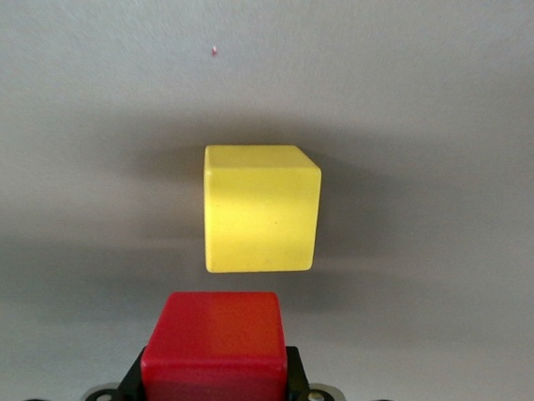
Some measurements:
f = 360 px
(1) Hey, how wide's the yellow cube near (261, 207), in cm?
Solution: 4.8
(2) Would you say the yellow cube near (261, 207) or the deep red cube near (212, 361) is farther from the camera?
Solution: yellow cube
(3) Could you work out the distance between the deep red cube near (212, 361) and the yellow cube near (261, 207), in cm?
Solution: 6.3
